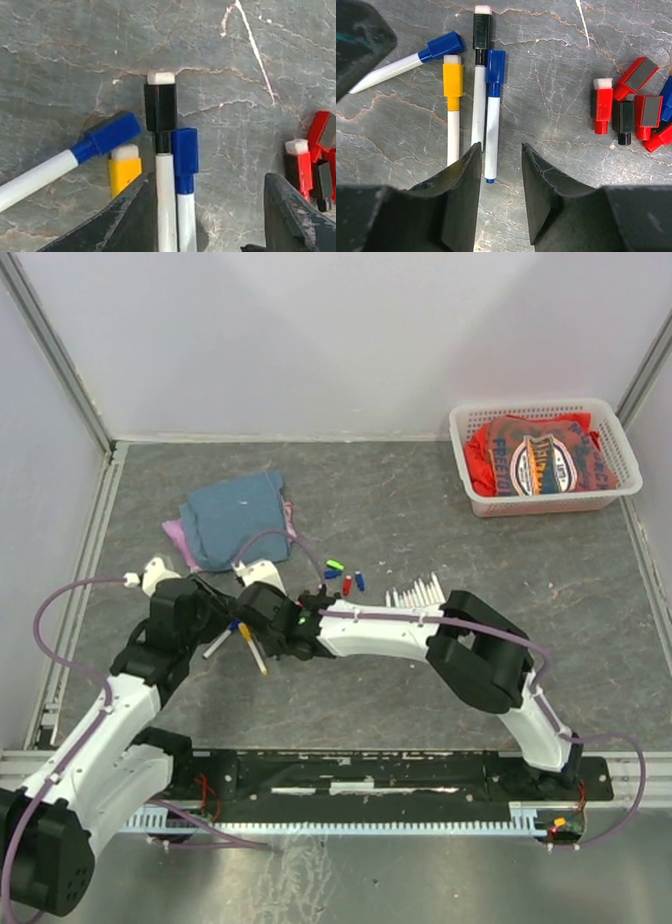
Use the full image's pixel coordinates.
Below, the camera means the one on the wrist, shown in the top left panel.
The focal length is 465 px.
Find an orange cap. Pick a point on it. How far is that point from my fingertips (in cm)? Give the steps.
Where the fingertips would meet: at (208, 184), depth ~ 14.9 cm
Orange cap: at (123, 170), depth ~ 21.8 cm
Forward = object depth - fingertip depth = 21.8 - 14.9 = 6.9 cm
Right of the fingertips ~ -4.1 cm
Down from the fingertips ~ 0.3 cm
Straight-line distance = sqrt(forward**2 + right**2 + down**2) = sqrt(6.9**2 + (-4.1)**2 + 0.3**2) = 8.0 cm
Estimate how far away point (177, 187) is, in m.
0.24
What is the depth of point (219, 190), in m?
0.26
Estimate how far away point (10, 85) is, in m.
0.20
